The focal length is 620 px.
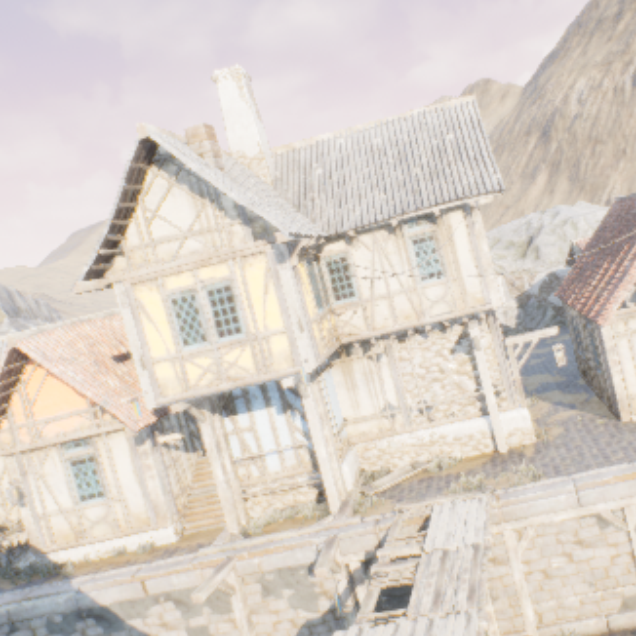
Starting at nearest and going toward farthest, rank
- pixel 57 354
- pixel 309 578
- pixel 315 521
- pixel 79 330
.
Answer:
pixel 309 578
pixel 315 521
pixel 57 354
pixel 79 330

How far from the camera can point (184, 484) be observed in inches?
751

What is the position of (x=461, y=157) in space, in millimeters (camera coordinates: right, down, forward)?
(4017, -4485, 16650)

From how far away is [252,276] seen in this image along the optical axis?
14.5m

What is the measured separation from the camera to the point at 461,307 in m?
16.6

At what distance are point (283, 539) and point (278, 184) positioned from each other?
31.5 ft

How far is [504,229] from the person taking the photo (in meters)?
40.8

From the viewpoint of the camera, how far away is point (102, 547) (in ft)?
60.3

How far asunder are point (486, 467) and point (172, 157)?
11.0m

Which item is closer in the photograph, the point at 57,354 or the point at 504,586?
the point at 504,586

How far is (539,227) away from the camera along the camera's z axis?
128 ft

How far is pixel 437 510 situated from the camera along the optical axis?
561 inches

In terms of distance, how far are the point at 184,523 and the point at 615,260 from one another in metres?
14.5

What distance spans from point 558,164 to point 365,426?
63.2m

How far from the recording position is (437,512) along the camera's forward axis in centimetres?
1415

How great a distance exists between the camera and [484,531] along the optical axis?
1267 centimetres

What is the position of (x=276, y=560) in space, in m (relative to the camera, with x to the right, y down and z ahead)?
(-0.84, 5.59, 15.25)

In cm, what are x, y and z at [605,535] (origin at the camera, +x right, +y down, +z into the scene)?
(651, 488, 1358)

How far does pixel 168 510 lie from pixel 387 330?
762 cm

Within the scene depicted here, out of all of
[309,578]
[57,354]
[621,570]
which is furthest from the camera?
[57,354]

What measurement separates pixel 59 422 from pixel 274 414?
5.73 m

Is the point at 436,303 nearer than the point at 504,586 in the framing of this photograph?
No
